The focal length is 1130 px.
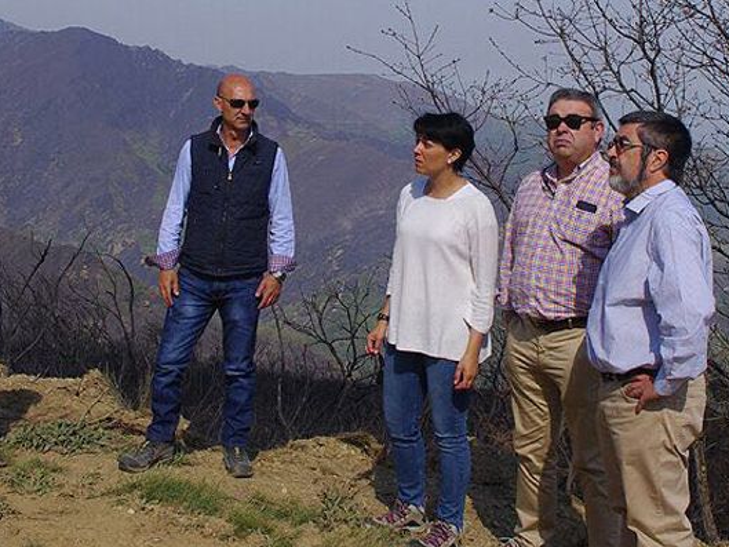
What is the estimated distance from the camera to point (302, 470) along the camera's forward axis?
657cm

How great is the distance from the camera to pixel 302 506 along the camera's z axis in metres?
5.87

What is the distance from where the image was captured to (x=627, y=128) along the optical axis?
160 inches

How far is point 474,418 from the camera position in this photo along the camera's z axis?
8.78 metres

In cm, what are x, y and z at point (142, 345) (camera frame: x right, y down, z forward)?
(-235, 75, 1198)

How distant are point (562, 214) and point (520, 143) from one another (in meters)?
2.66

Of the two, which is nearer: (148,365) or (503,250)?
(503,250)

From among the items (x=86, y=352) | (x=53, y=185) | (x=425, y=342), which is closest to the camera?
(x=425, y=342)

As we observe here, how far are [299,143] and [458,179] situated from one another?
64439mm

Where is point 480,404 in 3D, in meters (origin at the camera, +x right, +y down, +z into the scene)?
(1.06, 1.20, 10.44)

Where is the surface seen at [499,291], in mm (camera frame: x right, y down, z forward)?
(609, 79, 5112)

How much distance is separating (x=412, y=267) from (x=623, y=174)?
1.23 metres

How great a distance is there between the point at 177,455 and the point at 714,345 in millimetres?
3374

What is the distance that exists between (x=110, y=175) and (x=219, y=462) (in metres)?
69.0

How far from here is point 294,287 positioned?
31787mm

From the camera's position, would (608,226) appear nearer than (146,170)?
Yes

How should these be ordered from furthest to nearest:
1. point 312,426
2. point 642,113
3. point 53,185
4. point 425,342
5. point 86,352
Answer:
point 53,185 > point 86,352 > point 312,426 > point 425,342 > point 642,113

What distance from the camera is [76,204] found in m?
68.9

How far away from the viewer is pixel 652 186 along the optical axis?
158 inches

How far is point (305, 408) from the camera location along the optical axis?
33.1 feet

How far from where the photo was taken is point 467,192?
504 cm

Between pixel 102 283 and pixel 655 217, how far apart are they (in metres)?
10.7
